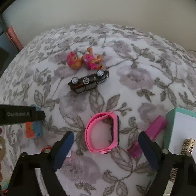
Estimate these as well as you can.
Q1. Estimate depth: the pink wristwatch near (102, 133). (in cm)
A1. 13.4

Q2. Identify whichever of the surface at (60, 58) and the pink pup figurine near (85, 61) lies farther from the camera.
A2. surface at (60, 58)

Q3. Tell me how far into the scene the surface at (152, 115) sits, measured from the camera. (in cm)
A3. 13.3

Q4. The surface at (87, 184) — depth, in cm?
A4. 9.8

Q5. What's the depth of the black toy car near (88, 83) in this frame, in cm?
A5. 14.9

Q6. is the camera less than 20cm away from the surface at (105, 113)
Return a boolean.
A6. True

